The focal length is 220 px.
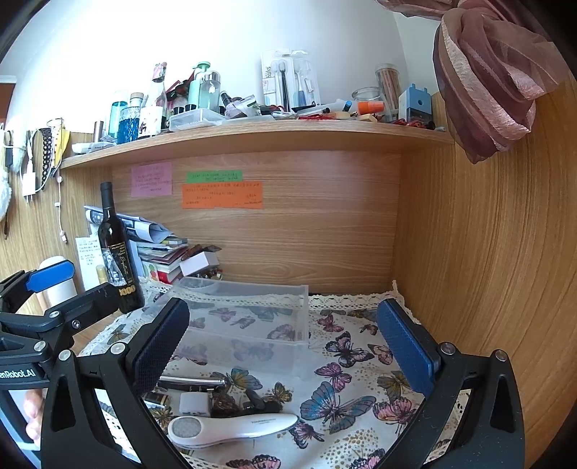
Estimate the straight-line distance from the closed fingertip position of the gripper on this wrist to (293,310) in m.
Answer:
0.339

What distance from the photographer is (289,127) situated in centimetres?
25.1

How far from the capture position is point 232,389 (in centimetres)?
25.1

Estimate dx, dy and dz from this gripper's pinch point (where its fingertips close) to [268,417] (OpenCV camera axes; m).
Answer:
(-0.017, 0.167, 0.065)

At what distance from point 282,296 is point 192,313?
19.8 centimetres

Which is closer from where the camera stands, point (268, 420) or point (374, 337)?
point (268, 420)

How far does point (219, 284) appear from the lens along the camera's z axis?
425 mm

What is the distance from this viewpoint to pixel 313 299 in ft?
1.528

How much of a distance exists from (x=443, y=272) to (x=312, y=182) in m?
0.324

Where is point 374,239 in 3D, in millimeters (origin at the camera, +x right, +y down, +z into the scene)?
(214, 0, 495)

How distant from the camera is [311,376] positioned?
0.913 feet

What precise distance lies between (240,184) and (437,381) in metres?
0.497

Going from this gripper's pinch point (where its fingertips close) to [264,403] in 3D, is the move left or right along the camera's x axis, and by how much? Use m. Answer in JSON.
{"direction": "left", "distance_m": 0.024}

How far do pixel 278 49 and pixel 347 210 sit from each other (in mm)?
404

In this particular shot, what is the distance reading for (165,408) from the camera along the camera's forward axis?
0.195m

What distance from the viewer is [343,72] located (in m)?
0.409

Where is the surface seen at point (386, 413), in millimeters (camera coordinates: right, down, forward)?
(128, 217, 192)

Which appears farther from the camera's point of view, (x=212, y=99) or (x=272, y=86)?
(x=272, y=86)

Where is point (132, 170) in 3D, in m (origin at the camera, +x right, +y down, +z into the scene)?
(-0.418, -0.191, 0.495)

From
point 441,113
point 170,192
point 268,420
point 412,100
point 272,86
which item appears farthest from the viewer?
point 170,192

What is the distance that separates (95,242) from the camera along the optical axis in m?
0.399

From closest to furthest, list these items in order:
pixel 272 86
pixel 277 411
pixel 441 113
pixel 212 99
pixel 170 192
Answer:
pixel 277 411 < pixel 441 113 < pixel 212 99 < pixel 272 86 < pixel 170 192

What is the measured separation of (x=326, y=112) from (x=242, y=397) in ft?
1.284

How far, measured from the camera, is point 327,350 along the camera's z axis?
1.071 feet

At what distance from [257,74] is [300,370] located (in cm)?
61.3

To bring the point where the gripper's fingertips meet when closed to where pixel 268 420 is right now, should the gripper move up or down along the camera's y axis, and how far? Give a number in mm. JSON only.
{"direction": "down", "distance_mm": 167}

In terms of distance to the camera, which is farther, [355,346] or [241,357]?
[355,346]
